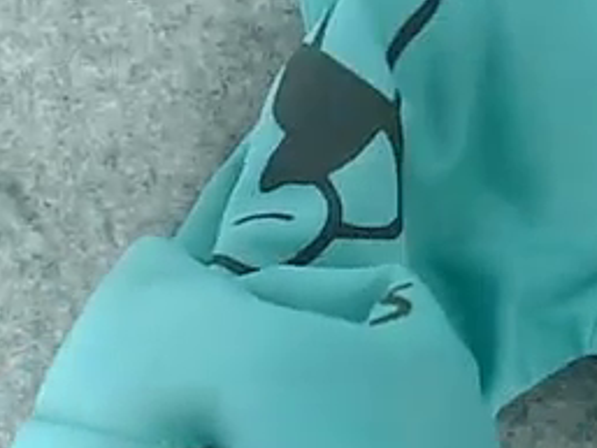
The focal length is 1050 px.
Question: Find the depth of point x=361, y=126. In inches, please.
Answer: 7.5

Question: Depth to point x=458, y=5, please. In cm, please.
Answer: 20.6

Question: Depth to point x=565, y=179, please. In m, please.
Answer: 0.215

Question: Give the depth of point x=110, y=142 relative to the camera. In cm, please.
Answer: 26.5

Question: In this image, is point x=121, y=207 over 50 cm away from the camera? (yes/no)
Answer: No.

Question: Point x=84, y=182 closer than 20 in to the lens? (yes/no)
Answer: Yes.

